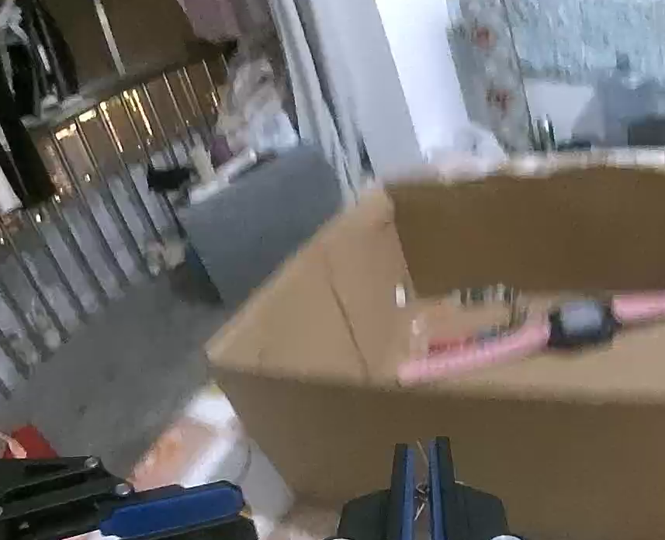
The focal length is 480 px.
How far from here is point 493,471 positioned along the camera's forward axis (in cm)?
17.0

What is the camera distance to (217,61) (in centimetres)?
276.0

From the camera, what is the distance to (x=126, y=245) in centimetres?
253.5

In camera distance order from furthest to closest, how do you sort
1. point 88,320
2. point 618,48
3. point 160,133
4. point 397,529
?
point 160,133
point 88,320
point 618,48
point 397,529

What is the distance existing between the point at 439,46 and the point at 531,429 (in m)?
2.183

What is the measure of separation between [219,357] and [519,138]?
208.7 cm

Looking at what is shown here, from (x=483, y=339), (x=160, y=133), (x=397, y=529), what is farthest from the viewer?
(x=160, y=133)

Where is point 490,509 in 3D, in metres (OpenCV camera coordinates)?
(0.030, 0.047, 0.082)

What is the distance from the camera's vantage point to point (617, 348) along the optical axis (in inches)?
10.85

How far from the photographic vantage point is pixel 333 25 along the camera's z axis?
70.09 inches

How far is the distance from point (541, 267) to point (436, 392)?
0.233 m

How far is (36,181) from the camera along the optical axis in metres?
1.642

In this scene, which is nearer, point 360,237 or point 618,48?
point 360,237

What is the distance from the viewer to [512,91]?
75.36 inches

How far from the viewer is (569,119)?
1953 mm

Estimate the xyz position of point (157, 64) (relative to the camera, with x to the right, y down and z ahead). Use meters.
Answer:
(-1.103, -1.272, 2.605)

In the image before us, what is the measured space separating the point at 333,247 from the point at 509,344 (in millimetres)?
141

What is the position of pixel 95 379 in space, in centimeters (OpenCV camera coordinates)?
(-97.4, 39.4, 172.9)

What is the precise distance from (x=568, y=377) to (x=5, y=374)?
2578 mm

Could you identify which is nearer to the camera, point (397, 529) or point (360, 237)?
point (397, 529)

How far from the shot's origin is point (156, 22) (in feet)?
8.412

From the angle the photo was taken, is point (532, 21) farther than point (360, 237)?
Yes

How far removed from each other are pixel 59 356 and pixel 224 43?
1.928 m
